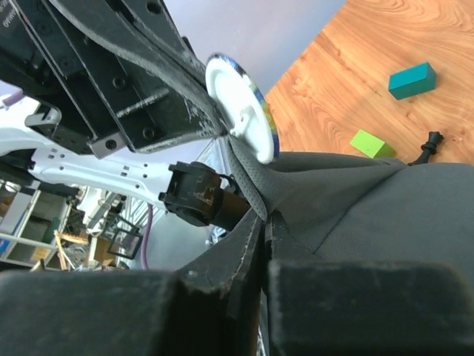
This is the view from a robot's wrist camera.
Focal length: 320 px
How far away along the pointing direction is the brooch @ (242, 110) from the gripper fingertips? 0.6 cm.
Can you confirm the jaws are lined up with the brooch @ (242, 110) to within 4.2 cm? No.
